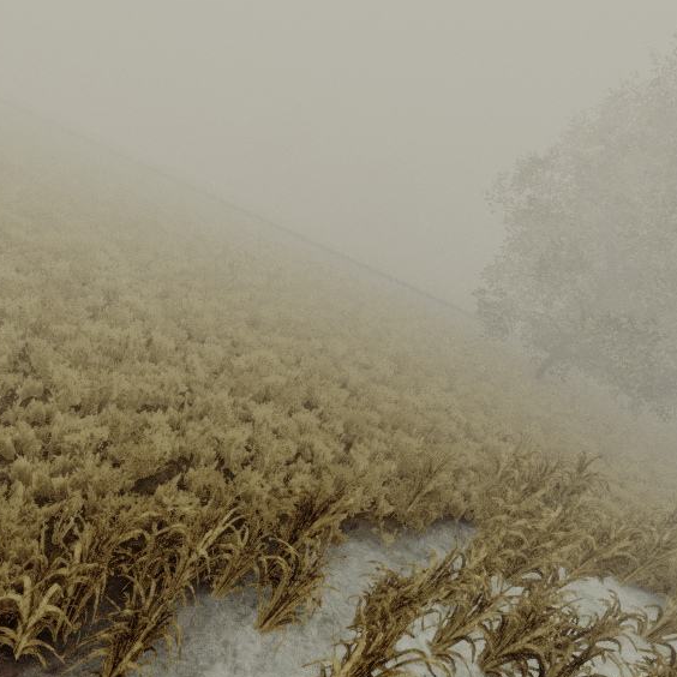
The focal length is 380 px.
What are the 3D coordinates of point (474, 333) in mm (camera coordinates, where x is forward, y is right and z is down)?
(29308, 10265, -420)

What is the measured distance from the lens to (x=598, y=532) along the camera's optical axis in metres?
7.47

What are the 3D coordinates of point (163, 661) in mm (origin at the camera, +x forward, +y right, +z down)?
(3705, -1702, 3142)

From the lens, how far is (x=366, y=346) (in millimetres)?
14553

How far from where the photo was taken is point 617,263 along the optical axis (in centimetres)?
2047

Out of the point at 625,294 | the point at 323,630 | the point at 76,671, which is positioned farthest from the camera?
the point at 625,294

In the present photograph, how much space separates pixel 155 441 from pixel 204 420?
4.33 ft

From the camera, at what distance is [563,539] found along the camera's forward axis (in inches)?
245

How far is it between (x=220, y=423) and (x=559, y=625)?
579 centimetres

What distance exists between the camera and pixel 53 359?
240 inches

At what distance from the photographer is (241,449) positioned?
6346 millimetres

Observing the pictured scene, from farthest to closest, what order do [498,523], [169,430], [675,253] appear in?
[675,253]
[498,523]
[169,430]

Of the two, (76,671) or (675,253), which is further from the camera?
(675,253)

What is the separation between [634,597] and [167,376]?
34.4 ft

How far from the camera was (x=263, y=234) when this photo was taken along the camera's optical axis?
97.4ft

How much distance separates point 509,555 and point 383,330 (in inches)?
439

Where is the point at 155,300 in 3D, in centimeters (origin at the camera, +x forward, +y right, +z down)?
(1026, -496, -102)

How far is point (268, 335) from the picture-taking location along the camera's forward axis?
1127 cm

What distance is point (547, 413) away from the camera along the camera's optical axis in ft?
54.7

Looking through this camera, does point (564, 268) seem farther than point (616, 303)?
No

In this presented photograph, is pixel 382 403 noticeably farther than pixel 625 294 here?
No
